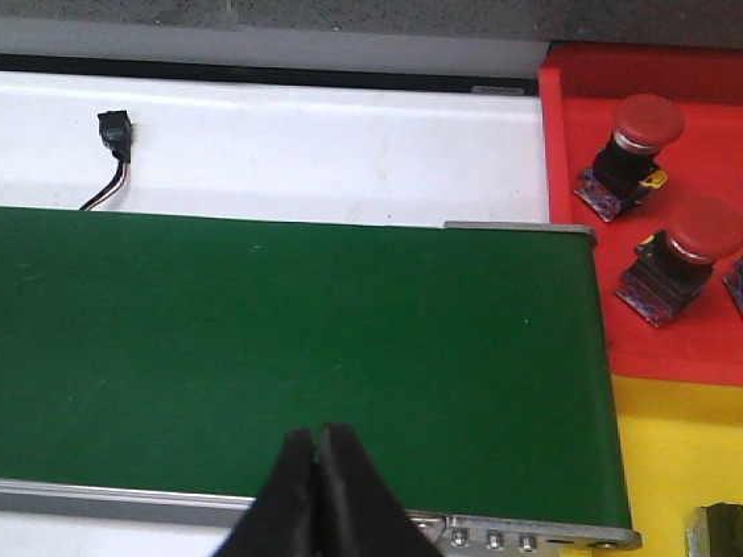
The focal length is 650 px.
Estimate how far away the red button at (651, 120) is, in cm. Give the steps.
Physical span ≈ 3.5 cm
Edge pixels: (615, 120), (682, 120)
Span in pixels = 682 - 615 = 67 px
Depth = focal length × physical span / span in pixels = 650 × 3.5 / 67 = 34.0 cm
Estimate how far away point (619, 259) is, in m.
0.406
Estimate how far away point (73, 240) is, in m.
0.347
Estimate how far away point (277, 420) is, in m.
0.296
